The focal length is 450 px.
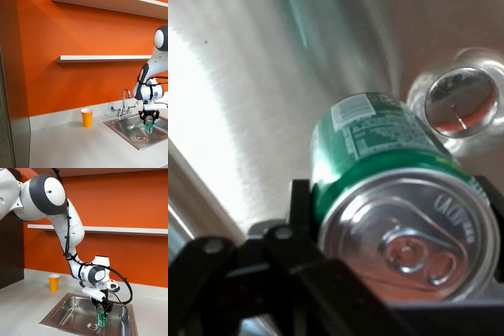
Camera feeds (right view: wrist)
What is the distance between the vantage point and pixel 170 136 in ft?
0.821

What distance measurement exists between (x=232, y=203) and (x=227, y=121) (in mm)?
51

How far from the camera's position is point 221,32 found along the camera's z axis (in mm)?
235

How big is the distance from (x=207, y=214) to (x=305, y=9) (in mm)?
130

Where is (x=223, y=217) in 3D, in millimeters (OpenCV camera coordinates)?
(-69, 30, 268)

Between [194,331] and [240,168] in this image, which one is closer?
[194,331]

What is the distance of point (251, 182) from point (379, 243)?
0.147 meters

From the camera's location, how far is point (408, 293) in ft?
0.464

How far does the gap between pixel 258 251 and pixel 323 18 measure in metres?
0.153

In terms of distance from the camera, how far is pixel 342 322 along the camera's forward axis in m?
0.084

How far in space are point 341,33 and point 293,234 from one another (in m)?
0.148

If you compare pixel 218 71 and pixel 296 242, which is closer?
pixel 296 242

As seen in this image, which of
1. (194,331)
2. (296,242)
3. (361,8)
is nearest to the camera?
(194,331)

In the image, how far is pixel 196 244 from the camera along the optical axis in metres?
0.115

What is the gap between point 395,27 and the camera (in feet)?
0.789

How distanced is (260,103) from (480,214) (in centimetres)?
15.3

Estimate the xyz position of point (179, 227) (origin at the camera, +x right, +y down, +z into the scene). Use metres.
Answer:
(-0.091, 0.035, 0.255)

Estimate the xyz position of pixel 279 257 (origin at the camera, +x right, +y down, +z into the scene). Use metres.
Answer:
(-0.014, 0.023, 0.112)

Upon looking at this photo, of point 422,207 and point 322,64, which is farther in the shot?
point 322,64

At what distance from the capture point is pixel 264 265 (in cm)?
11.7

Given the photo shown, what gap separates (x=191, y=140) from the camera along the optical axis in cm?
25.3

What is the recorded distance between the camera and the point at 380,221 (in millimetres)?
133

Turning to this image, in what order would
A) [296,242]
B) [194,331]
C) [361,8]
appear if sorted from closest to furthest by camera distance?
[194,331], [296,242], [361,8]
